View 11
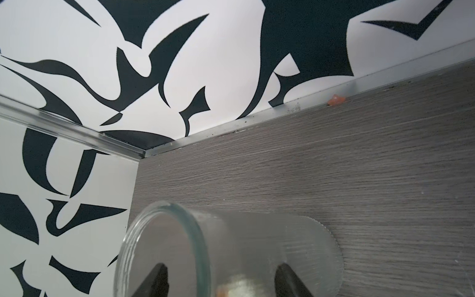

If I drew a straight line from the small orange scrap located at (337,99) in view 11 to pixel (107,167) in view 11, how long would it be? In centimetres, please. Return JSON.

{"answer_cm": 53.7}

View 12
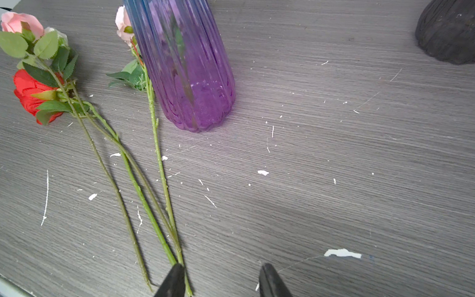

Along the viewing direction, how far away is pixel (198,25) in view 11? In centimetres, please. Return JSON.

{"answer_cm": 23.7}

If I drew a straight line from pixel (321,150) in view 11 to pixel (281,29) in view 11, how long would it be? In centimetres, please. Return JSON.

{"answer_cm": 14.2}

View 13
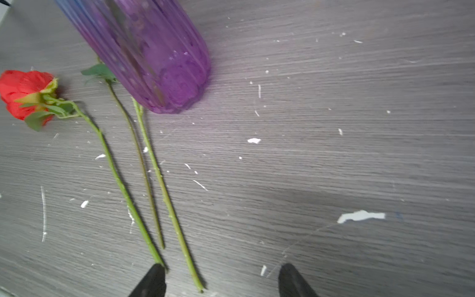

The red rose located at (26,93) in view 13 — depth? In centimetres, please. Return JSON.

{"answer_cm": 29.9}

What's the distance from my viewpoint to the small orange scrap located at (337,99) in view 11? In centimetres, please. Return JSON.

{"answer_cm": 28.7}

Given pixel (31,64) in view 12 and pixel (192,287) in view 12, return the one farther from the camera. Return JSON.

{"answer": "pixel (31,64) in view 12"}

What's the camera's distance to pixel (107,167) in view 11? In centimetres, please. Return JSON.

{"answer_cm": 52.0}

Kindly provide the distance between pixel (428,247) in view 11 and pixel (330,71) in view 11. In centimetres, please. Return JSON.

{"answer_cm": 20.4}

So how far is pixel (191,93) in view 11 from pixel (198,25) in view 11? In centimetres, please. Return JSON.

{"answer_cm": 12.1}

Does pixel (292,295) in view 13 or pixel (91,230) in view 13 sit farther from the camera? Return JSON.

{"answer": "pixel (91,230) in view 13"}

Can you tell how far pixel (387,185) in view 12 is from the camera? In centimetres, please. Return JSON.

{"answer_cm": 24.0}

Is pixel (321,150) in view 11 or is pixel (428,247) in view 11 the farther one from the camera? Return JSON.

{"answer": "pixel (321,150) in view 11"}

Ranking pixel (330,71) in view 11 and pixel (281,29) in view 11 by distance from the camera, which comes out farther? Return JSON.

{"answer": "pixel (330,71) in view 11"}

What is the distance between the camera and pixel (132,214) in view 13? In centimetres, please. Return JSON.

{"answer_cm": 22.7}

